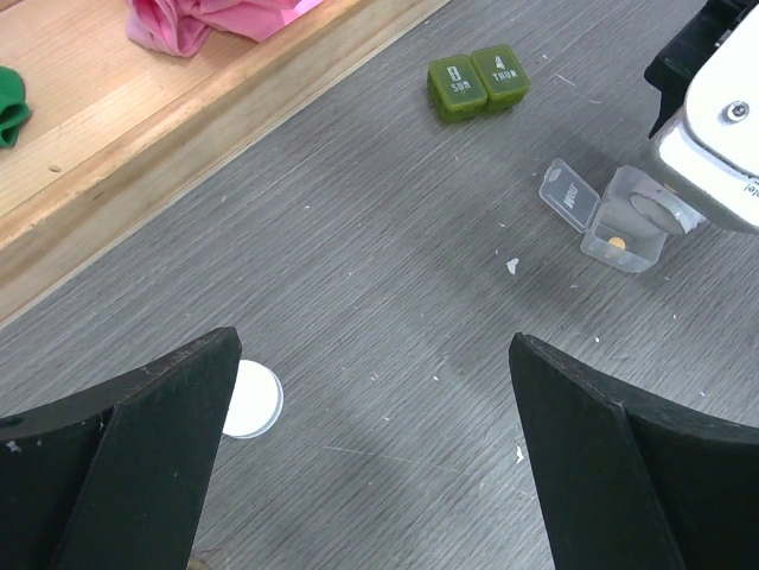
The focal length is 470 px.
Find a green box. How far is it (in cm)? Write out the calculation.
Position in the image: (457, 89)
Opposite edges: (441, 59), (470, 118)
Apparent span = sqrt((470 - 441)^2 + (118 - 59)^2) = 66 px
Physical span: about 4.2 cm
Depth = focal length * physical span / apparent span = 470 * 4.2 / 66 = 29.9 cm
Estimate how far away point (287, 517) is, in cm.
22.9
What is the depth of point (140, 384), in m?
0.094
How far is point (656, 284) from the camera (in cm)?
27.3
